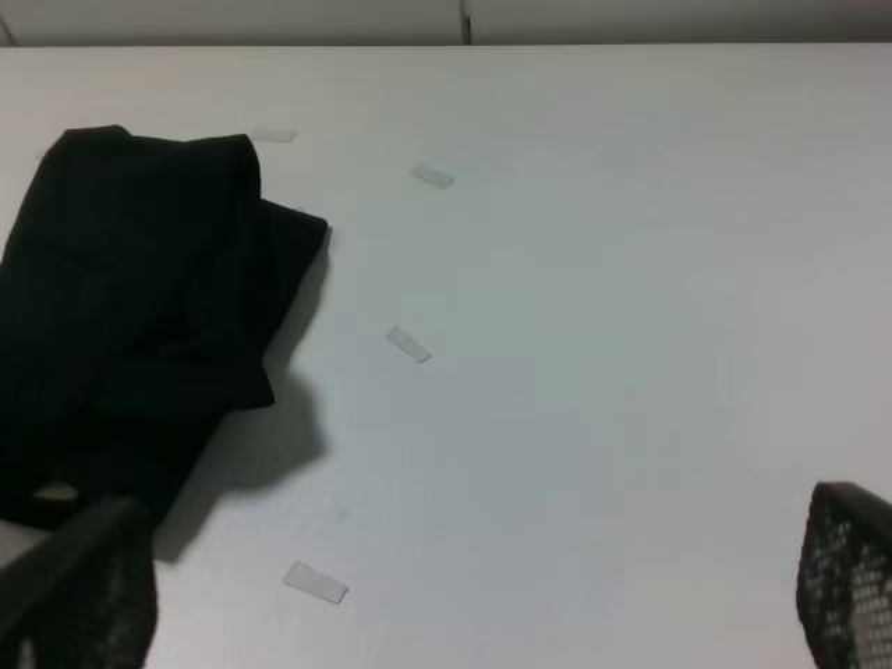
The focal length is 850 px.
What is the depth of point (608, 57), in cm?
65.1
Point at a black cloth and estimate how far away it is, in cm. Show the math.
Location: (149, 271)
Opposite edges: (163, 141), (163, 514)
Span in the image = 514 - 141 = 373 px
Real span: about 20.1 cm
Depth = focal length * real span / span in the image = 850 * 20.1 / 373 = 45.8 cm
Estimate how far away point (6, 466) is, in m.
0.41
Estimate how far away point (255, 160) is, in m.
0.48
